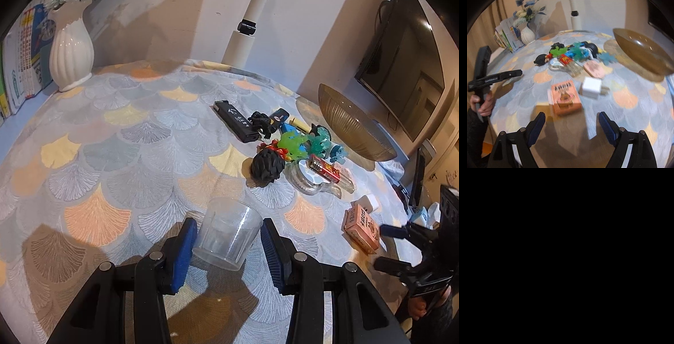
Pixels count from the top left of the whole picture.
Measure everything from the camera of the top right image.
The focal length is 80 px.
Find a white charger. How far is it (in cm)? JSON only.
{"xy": [591, 89], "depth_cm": 12.1}
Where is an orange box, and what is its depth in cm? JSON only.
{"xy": [565, 96], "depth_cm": 12.2}
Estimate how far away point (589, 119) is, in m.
0.11
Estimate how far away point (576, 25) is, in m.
0.29
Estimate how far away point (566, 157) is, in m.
0.08
